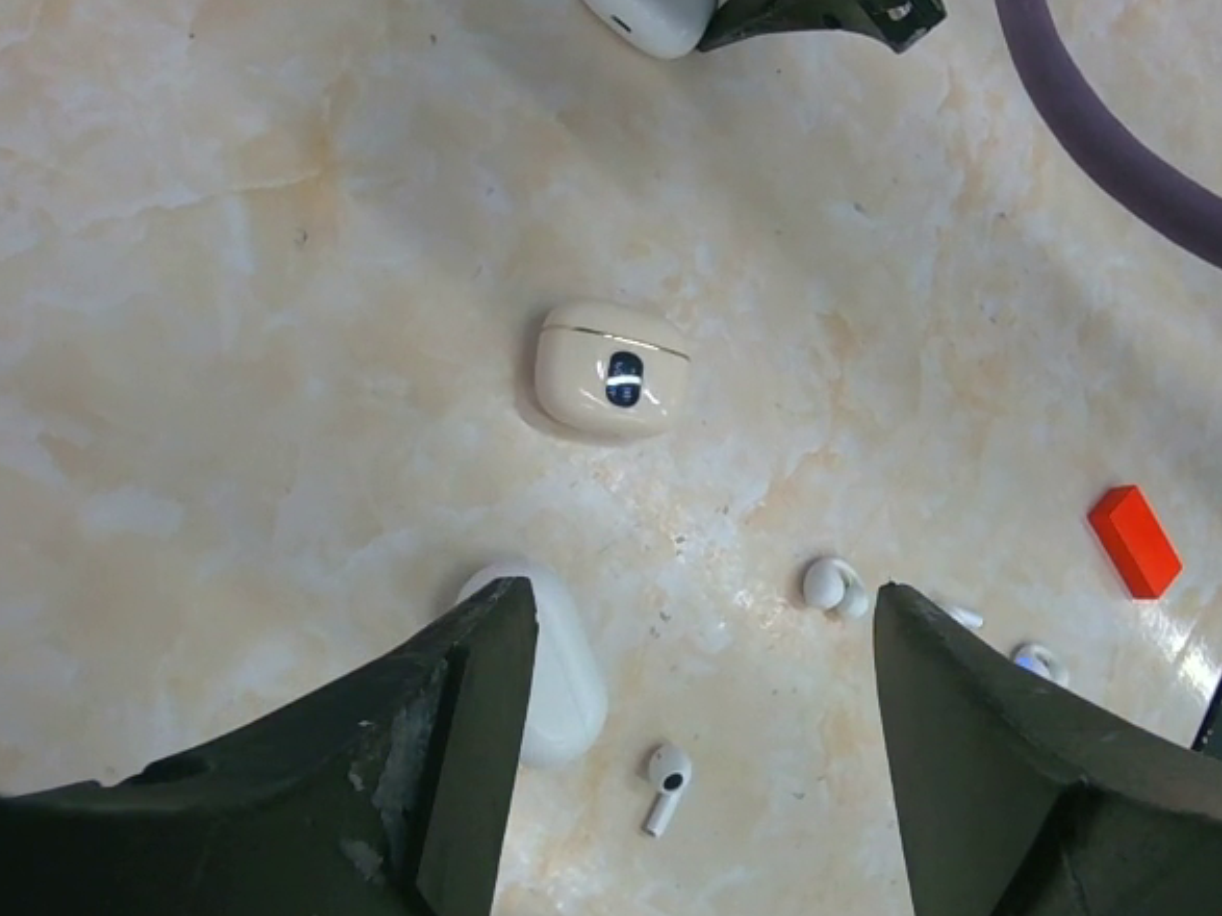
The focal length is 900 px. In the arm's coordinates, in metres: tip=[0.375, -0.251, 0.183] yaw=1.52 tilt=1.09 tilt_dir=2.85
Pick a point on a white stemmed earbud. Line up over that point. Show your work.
White stemmed earbud: pixel (667, 767)
Where the gripper would land: (493, 625)
Gap right in the picture ≈ 0.058 m
Gap up in the picture ≈ -0.047 m
Picture right, in the arm's axes = (cos(yaw), sin(yaw)) = (cos(1.52), sin(1.52)) = (0.051, 0.999)
Picture up, in the arm's axes = (-sin(yaw), cos(yaw)) = (-0.999, 0.051)
Move = gap right × picture right + gap up × picture up = 0.058 × (0.051, 0.999) + (-0.047) × (-0.999, 0.051) = (0.050, 0.056) m
New position = tip + move = (0.375, -0.251) + (0.050, 0.056) = (0.425, -0.195) m
Distance to move = √(0.050² + 0.056²) = 0.075 m
Lined up before the move (within 0.02 m)? 0.075 ≥ 0.02, so no
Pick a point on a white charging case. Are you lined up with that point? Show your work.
White charging case: pixel (569, 694)
Where the gripper would land: (493, 625)
Gap right in the picture ≈ 0.020 m
Gap up in the picture ≈ -0.021 m
Picture right, in the arm's axes = (cos(yaw), sin(yaw)) = (cos(1.52), sin(1.52)) = (0.051, 0.999)
Picture up, in the arm's axes = (-sin(yaw), cos(yaw)) = (-0.999, 0.051)
Move = gap right × picture right + gap up × picture up = 0.020 × (0.051, 0.999) + (-0.021) × (-0.999, 0.051) = (0.022, 0.019) m
New position = tip + move = (0.375, -0.251) + (0.022, 0.019) = (0.397, -0.232) m
Distance to move = √(0.022² + 0.019²) = 0.029 m
Lined up (within 0.02 m)? 0.029 ≥ 0.02, so no
